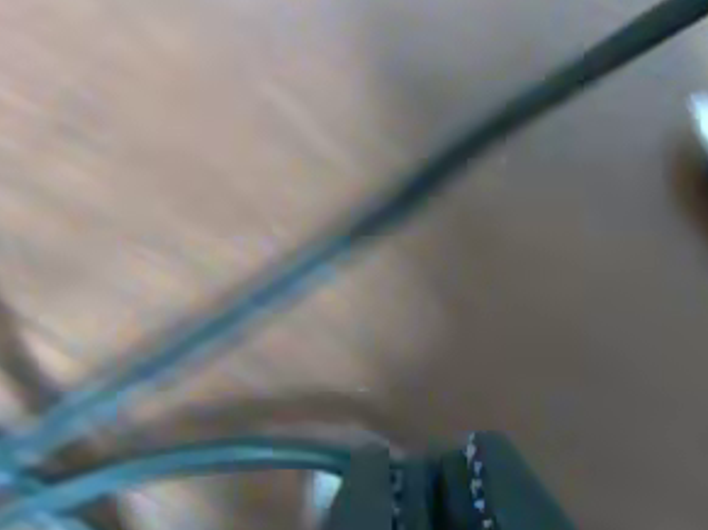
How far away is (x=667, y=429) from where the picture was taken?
13.6cm

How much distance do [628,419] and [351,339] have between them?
5.0 cm

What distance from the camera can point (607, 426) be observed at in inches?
5.34

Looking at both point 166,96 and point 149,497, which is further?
point 166,96

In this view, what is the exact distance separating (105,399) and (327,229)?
4.7 centimetres

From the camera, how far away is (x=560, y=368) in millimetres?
139

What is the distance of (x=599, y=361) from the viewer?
139 millimetres

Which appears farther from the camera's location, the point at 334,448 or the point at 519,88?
the point at 519,88

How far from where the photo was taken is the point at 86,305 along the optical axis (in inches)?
5.57

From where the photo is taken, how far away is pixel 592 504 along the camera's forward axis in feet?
0.43

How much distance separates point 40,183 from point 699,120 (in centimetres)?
12.9

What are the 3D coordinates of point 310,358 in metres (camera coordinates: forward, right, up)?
(0.139, -0.007, -0.016)

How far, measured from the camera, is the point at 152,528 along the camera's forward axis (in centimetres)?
13.0

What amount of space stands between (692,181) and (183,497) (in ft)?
0.36

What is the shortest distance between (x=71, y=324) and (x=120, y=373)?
12mm

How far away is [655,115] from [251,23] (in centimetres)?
8.5

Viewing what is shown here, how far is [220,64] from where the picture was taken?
158 millimetres

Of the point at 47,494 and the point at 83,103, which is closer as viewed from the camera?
the point at 47,494

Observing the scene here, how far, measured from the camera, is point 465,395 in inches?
5.41

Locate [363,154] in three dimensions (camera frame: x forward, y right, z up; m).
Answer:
(0.152, 0.002, 0.021)

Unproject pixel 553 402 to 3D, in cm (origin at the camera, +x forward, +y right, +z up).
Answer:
(13.7, 3.5, -2.4)
